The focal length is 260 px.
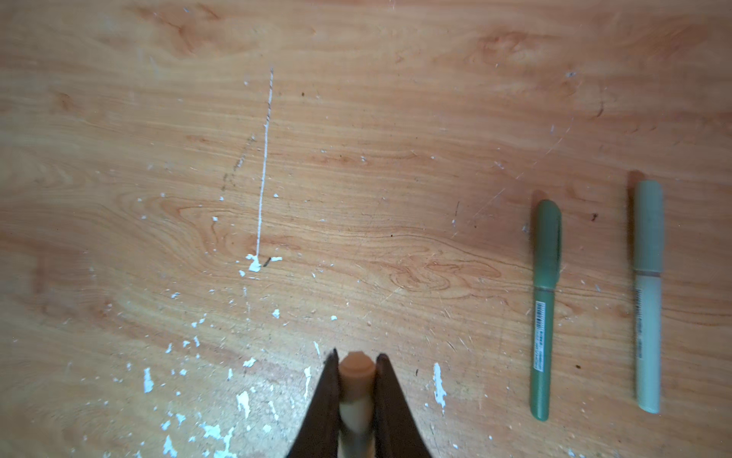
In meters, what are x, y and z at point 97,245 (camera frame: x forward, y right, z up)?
(0.259, -0.265, -0.021)

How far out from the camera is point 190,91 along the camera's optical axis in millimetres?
262

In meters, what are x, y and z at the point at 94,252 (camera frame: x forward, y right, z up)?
(0.259, -0.267, -0.028)

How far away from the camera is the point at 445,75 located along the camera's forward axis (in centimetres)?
21.9

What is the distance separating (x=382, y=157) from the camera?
219mm

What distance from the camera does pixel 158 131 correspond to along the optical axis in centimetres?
26.3

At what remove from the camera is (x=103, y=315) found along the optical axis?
0.815 feet

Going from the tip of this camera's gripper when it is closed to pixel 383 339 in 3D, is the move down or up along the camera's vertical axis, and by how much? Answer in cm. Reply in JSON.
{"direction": "down", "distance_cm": 3.4}

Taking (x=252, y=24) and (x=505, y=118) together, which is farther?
(x=252, y=24)

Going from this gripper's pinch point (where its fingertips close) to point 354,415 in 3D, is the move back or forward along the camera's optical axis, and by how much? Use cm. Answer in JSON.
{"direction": "back", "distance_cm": 1.8}

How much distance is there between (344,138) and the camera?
22.7 cm

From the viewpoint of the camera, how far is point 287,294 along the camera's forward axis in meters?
0.219

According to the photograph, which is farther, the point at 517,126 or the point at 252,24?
the point at 252,24

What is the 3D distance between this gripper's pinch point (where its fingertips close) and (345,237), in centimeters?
12.8

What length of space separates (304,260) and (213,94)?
0.183 meters

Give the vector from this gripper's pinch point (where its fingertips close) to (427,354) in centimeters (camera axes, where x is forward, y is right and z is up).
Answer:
(10.0, 5.2, -4.2)

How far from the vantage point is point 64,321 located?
10.04 inches

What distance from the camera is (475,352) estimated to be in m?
0.190

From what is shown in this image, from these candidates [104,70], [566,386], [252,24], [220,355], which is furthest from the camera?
[104,70]

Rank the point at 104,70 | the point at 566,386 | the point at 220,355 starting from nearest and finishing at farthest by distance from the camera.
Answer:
the point at 566,386, the point at 220,355, the point at 104,70

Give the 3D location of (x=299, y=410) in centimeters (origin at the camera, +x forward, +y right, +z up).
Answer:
(20.6, -4.7, -14.0)

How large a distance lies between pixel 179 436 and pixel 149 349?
0.246ft

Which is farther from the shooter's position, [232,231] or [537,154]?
[232,231]

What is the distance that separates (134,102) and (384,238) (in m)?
0.299

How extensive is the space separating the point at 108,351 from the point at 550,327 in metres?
0.378

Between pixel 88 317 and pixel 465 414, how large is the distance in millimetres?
352

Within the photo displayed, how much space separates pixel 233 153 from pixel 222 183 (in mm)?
29
